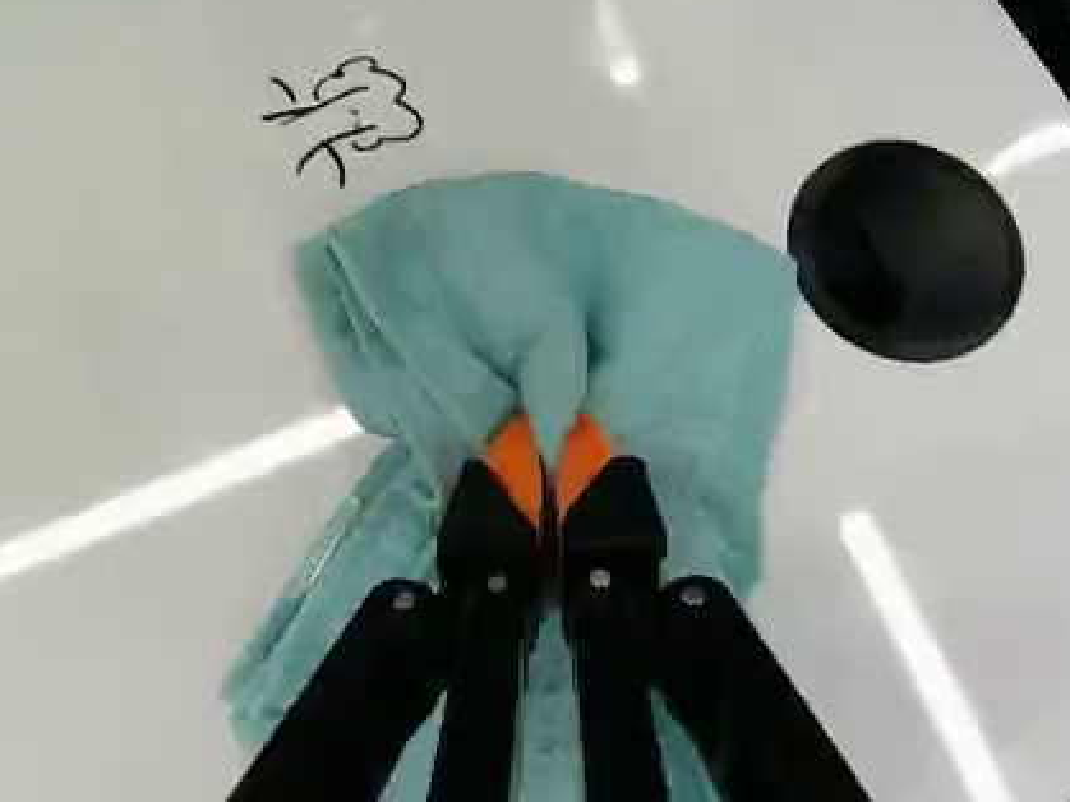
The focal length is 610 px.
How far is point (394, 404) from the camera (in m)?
0.202
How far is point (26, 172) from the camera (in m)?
0.244
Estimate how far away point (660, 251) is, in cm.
21.7
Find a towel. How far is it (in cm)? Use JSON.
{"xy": [468, 300], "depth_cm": 20.4}
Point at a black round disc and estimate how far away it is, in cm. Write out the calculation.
Position in the image: (905, 241)
Edges: (822, 166), (992, 336)
Apparent span = sqrt((992 - 822)^2 + (336 - 166)^2) = 240 px
Physical span ≈ 9.0 cm
Depth = focal length * physical span / apparent span = 610 * 9.0 / 240 = 22.9 cm
